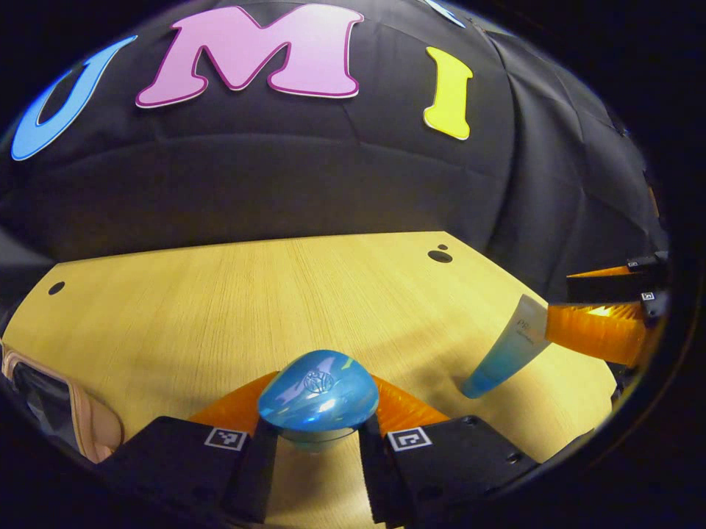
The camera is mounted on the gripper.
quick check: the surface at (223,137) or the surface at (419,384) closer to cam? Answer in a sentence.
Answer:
I'd say the surface at (419,384).
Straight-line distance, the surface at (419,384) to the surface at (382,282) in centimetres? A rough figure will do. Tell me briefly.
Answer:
Straight line: 19 cm.
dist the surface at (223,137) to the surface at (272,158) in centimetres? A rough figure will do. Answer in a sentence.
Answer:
I'd say 9 cm.
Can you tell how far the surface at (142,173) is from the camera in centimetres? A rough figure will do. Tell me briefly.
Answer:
Close to 25 cm.
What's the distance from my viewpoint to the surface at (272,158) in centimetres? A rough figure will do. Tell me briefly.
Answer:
33 cm or so.
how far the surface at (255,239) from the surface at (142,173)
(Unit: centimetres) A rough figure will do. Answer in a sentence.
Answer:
I'd say 27 cm.
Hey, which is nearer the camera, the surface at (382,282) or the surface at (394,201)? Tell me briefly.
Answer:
The surface at (382,282).
